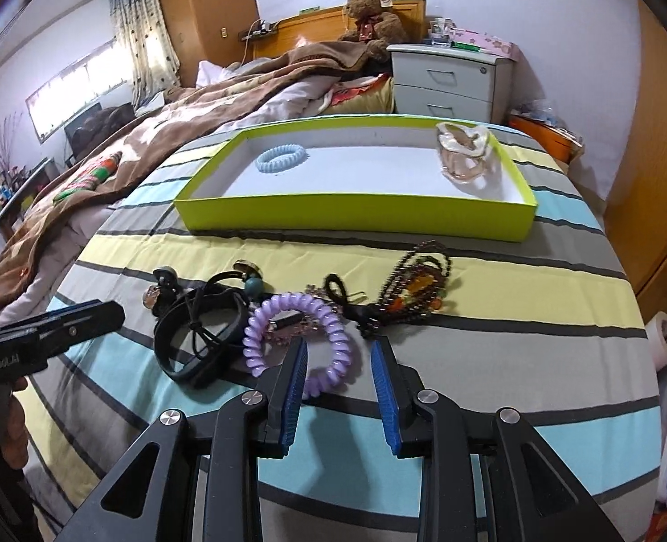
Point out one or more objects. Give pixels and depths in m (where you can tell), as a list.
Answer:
- purple spiral hair tie [301,334]
- black band [196,334]
- clear pinkish hair clip [462,157]
- light blue spiral hair tie [280,156]
- dark beaded bracelet [419,281]
- lime-green tray [352,213]: 0.175 m

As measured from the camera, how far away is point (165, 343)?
142 mm

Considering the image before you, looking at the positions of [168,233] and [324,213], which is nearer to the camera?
[324,213]

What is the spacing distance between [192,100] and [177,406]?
1.673 metres

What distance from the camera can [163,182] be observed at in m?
0.317

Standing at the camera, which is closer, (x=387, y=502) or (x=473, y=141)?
(x=387, y=502)

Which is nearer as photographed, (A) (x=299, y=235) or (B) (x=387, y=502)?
(B) (x=387, y=502)

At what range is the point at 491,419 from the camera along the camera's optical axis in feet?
0.212

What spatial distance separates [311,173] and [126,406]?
0.801ft

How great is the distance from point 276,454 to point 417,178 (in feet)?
0.743

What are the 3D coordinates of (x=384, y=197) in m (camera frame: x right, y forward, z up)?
(0.031, 0.160, 0.045)

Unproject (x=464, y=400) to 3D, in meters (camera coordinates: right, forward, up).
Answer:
(0.061, 0.107, -0.060)

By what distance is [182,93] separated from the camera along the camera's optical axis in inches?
57.06

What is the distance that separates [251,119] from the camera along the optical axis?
601 mm

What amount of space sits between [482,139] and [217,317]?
247 mm

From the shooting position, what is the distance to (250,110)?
0.671 meters

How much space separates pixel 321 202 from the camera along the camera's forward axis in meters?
0.172

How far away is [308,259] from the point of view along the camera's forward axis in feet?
0.584
